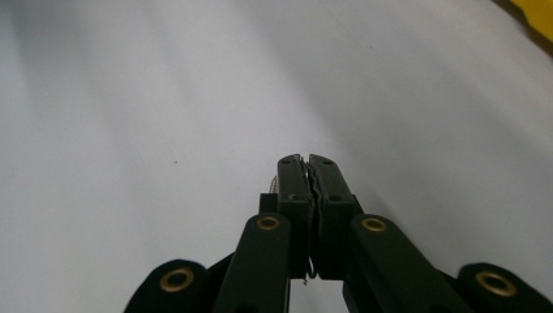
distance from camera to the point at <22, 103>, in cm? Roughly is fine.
18
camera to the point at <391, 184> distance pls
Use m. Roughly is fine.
0.13
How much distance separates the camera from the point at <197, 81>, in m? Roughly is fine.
0.17
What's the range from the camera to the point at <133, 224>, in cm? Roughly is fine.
14
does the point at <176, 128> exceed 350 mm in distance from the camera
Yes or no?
No.
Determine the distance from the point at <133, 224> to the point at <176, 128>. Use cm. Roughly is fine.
6
